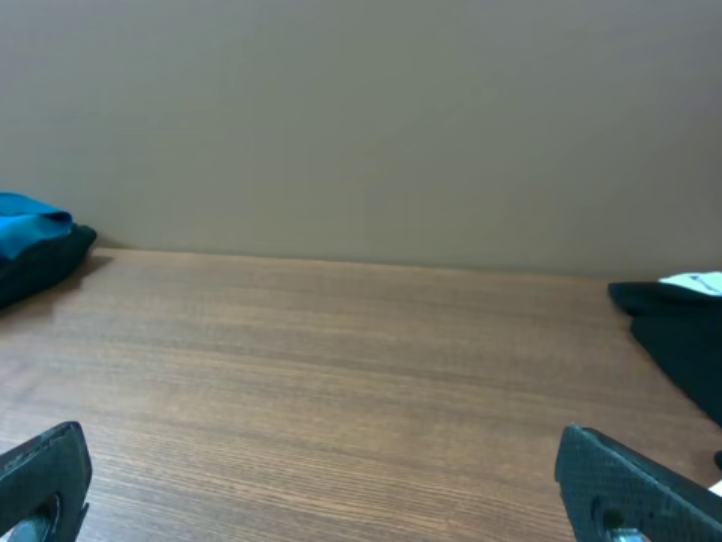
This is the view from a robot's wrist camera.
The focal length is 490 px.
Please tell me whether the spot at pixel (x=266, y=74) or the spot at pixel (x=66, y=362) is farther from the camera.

the spot at pixel (x=266, y=74)

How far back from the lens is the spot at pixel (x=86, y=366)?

44.2 centimetres

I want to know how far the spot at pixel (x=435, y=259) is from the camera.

63.5 centimetres

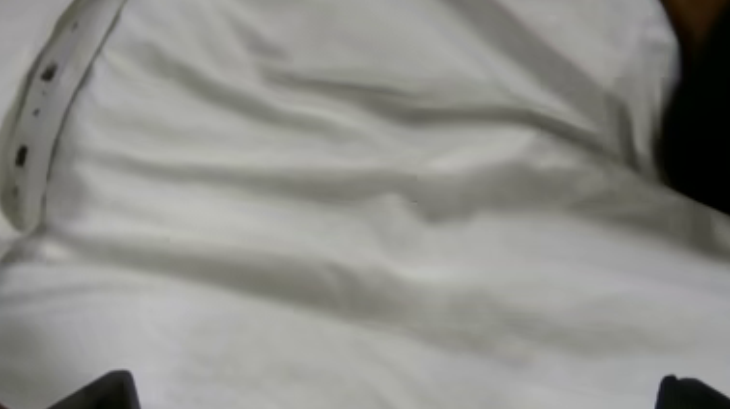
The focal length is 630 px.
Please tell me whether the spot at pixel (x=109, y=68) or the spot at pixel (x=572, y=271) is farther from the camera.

the spot at pixel (x=109, y=68)

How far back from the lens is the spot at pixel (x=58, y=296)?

39.1 centimetres

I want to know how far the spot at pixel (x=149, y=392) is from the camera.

36.4 centimetres

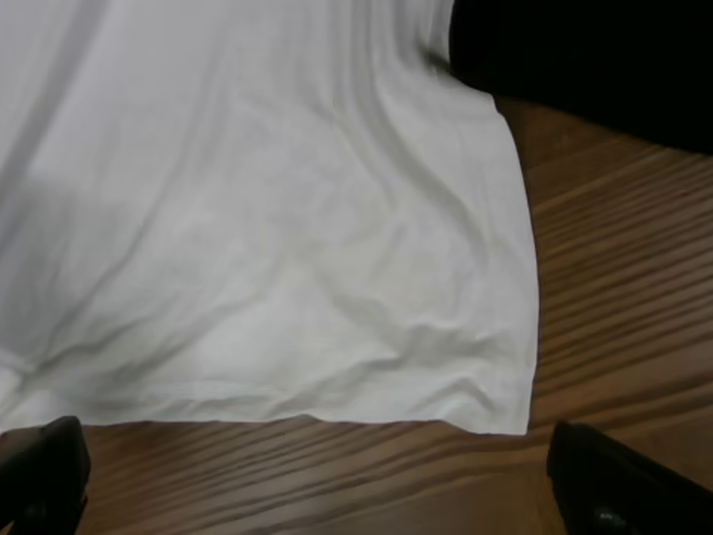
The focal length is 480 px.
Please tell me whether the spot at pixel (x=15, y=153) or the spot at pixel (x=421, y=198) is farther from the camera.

the spot at pixel (x=15, y=153)

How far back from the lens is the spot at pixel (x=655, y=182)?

25.8 centimetres

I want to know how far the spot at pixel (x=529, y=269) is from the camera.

27.9 centimetres

